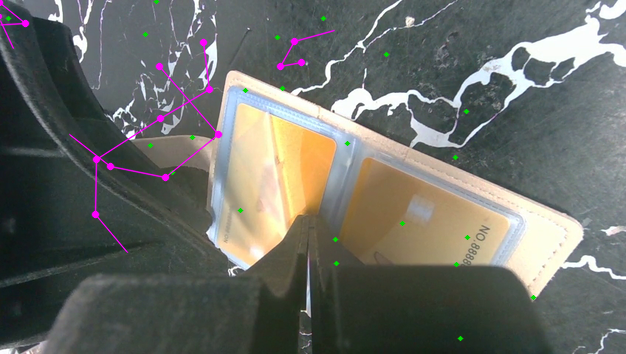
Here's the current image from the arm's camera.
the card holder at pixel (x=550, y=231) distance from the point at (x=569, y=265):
1.3 centimetres.
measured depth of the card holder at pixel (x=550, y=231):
10.2 centimetres.
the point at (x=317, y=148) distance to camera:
14.0 centimetres.
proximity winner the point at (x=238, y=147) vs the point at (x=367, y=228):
The point at (x=367, y=228).
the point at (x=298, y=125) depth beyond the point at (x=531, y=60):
4.7 centimetres.
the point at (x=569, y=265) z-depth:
10.3 centimetres.
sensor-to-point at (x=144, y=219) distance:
12.0 centimetres.
